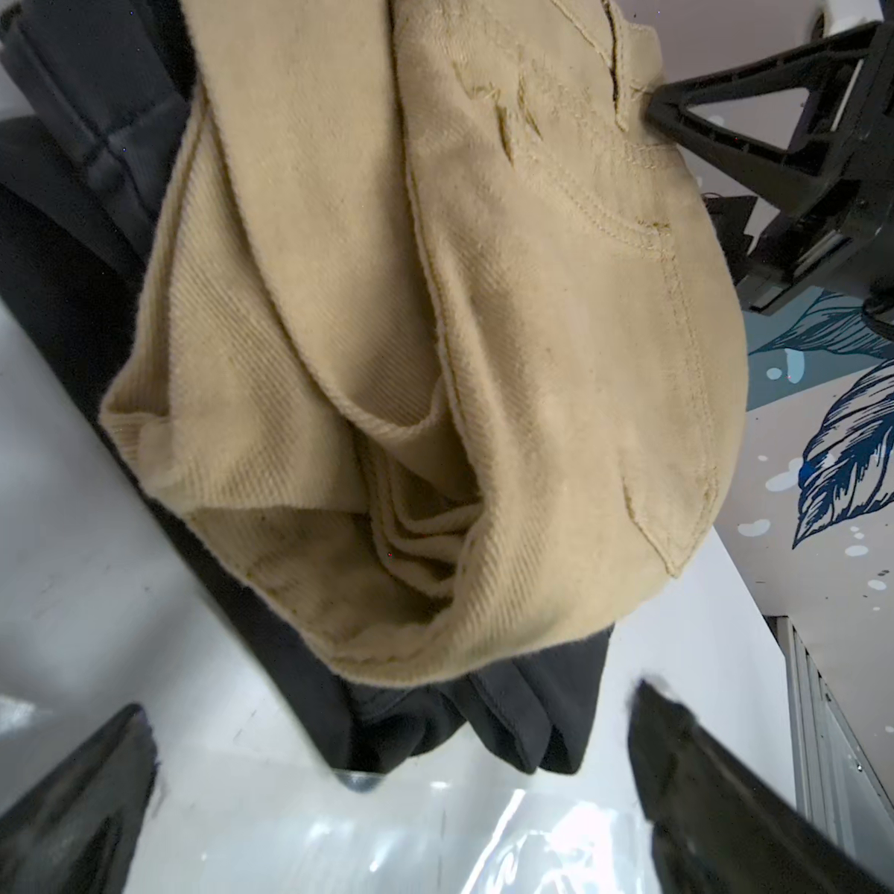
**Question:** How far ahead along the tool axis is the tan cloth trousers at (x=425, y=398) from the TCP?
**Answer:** 1.8 in.

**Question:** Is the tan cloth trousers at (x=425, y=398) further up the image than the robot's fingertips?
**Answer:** Yes.

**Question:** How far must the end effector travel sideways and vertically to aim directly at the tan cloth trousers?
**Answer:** Right 0.3 in, then up 1.7 in.

